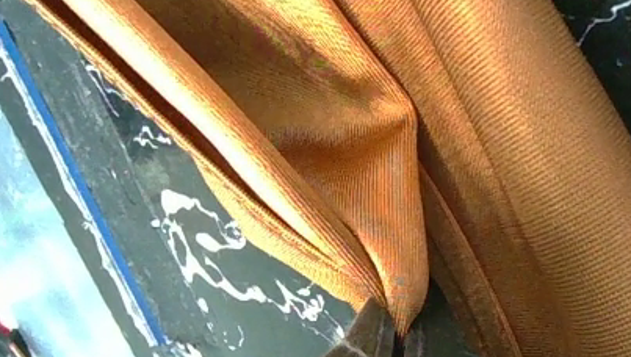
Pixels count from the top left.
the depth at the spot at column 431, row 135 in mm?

110 millimeters

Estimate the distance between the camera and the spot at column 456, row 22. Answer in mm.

95 millimeters

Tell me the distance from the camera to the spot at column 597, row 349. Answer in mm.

94 millimeters

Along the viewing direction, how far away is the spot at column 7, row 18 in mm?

300 millimeters

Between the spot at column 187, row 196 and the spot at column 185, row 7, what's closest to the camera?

the spot at column 185, row 7

